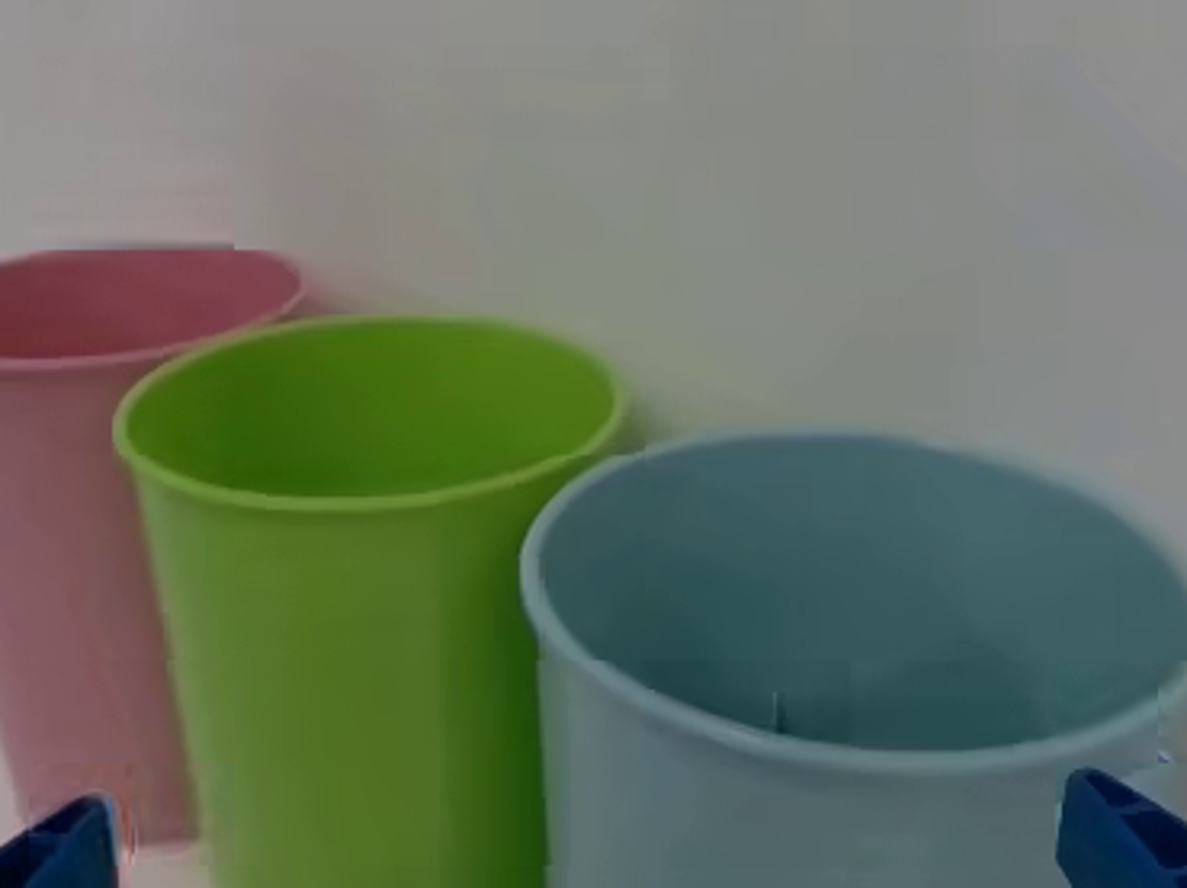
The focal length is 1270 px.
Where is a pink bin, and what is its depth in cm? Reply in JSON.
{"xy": [17, 395], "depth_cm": 44.8}
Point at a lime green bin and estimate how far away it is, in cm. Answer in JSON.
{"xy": [351, 642], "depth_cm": 36.7}
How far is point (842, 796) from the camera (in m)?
0.245
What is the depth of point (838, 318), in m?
0.405
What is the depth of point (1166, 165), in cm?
32.8
